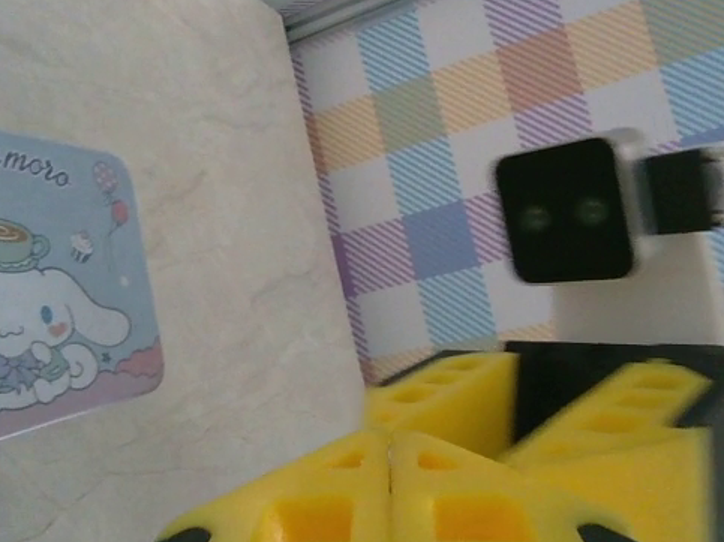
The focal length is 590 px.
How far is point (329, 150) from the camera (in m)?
0.828
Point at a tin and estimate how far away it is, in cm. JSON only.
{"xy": [17, 313], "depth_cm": 24.1}
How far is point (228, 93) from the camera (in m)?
0.597
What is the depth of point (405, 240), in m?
0.792
